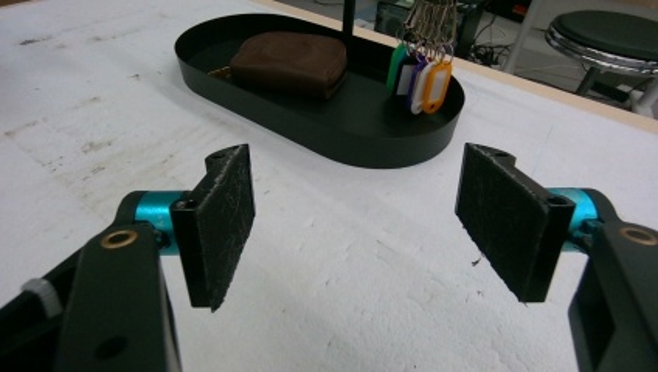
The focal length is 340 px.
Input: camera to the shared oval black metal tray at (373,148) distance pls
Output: It's 24.4 centimeters away.
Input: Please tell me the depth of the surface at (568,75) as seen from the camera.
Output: The camera is 180.0 centimeters from the surface at (568,75).
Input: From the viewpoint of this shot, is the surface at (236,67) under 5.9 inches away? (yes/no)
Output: No
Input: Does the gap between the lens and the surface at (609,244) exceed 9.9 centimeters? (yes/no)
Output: No
